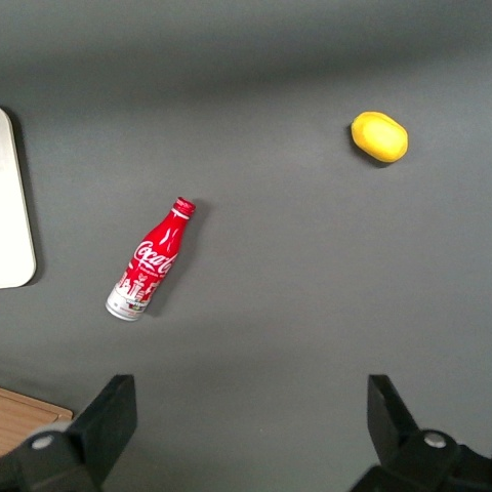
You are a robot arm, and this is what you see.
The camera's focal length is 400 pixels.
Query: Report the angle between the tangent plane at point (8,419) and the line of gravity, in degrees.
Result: About 0°.
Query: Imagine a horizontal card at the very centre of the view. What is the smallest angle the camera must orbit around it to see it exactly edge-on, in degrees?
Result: About 82°.
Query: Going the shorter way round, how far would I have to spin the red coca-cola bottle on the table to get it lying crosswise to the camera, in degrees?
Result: About 58°.
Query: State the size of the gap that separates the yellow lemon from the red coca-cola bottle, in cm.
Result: About 23.5 centimetres.
